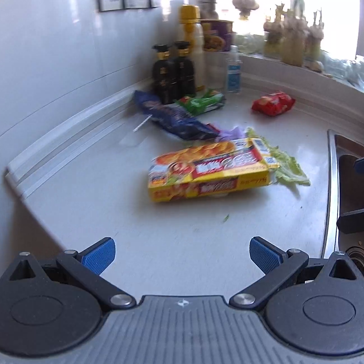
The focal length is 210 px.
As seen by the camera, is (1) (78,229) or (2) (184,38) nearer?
(1) (78,229)

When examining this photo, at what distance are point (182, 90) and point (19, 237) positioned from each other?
18.63 inches

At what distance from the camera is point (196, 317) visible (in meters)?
0.050

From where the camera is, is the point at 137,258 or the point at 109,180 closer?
the point at 137,258

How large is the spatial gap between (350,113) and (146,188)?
51.6cm

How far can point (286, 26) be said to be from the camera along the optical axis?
14.67 inches

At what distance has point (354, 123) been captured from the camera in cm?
37.6

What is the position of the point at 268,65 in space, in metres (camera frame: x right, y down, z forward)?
(0.222, -0.306, 0.440)

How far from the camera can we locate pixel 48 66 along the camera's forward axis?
0.801 ft

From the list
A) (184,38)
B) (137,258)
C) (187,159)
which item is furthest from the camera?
(184,38)

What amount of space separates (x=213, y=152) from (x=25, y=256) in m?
0.223

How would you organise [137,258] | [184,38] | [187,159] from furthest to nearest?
[184,38]
[187,159]
[137,258]

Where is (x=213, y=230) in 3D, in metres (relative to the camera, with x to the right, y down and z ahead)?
(0.033, 0.051, 0.212)

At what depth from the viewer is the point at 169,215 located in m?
0.230

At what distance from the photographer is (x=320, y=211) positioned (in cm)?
21.7

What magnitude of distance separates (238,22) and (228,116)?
329mm

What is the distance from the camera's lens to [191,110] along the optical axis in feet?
1.245

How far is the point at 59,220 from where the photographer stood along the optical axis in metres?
0.233

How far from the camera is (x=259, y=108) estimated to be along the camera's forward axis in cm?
40.4

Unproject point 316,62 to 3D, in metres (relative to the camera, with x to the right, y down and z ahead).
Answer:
(0.353, -0.322, 0.392)

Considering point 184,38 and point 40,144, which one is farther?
point 184,38

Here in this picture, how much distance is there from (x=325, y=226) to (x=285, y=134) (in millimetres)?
207

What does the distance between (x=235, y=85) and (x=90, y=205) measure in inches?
17.57
